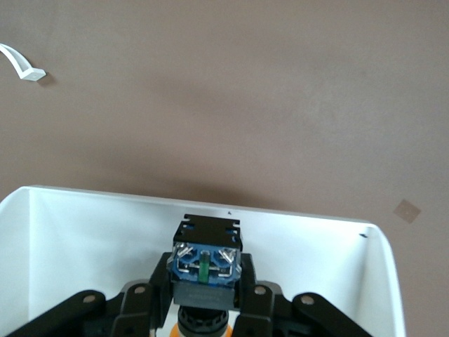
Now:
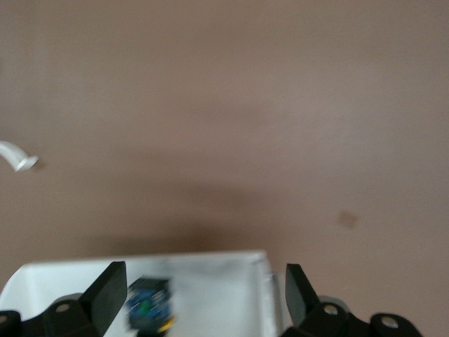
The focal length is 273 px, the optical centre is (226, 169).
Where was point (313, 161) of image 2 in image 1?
[383, 136]
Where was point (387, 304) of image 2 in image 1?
[428, 313]
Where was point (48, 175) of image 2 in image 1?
[55, 94]
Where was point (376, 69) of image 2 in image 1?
out of view
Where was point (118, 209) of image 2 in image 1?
[135, 151]
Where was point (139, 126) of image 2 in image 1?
[181, 54]
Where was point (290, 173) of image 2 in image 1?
[352, 144]
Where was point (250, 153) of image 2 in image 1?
[310, 112]
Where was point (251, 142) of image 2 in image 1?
[314, 99]
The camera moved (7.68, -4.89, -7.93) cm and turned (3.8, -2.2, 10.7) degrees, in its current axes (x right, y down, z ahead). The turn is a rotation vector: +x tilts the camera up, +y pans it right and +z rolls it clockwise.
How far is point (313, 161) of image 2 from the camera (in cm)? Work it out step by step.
In image 1: (383, 136)
Lens distortion: small
With the camera's turn undone = (383, 136) rotated by (-3.8, 2.2, -10.7) degrees = (388, 124)
Parallax in x = 388 - 313 = 75 px
Pixels from centre = 388 - 226 = 162 px
Depth = (focal length * move right - pixels from centre * move ahead) / parallax = (273 * 7.68 - 162 * (-7.93)) / 75 = (2096.64 - (-1284.66)) / 75 = 3381.3 / 75 = 45.1 cm
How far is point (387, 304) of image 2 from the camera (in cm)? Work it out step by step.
In image 1: (428, 313)
Lens distortion: small
With the camera's turn undone = (428, 313) rotated by (-3.8, 2.2, -10.7) degrees = (479, 298)
Parallax in x = 479 - 387 = 92 px
Pixels from centre = 479 - 226 = 253 px
Depth = (focal length * move right - pixels from centre * move ahead) / parallax = (273 * 7.68 - 253 * (-7.93)) / 92 = (2096.64 - (-2006.29)) / 92 = 4102.93 / 92 = 44.6 cm
